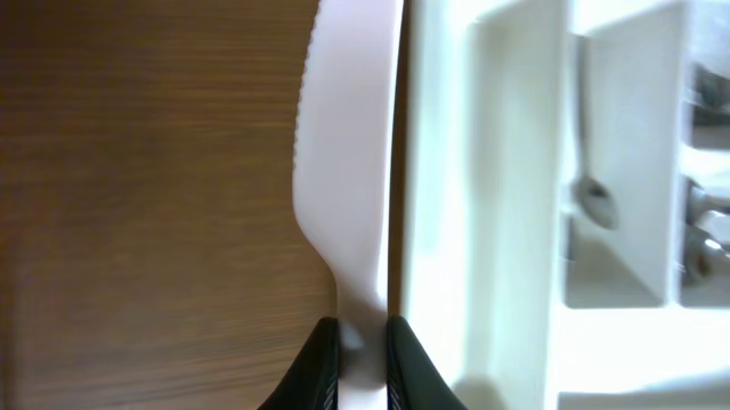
Input: For this image, determine the depth of the surface at column 218, row 273. Give it in inches. Roughly is fine.
Output: 9 inches
Input: How far does the surface at column 64, row 371 sit from the surface at column 218, row 273? Give it in inches. Roughly is fine.
Output: 4 inches
Input: Between the surface at column 439, row 334 and the surface at column 583, row 263, what's the distance? Give it in inches. Roughly is fine.
Output: 5 inches
Input: How far are the surface at column 329, row 295 and the surface at column 461, row 163 from each other? Give it in inches. Roughly is fine.
Output: 5 inches
Input: What distance is the surface at column 461, row 163 from the camera at? Give it in inches. Roughly is fine.
Output: 10 inches
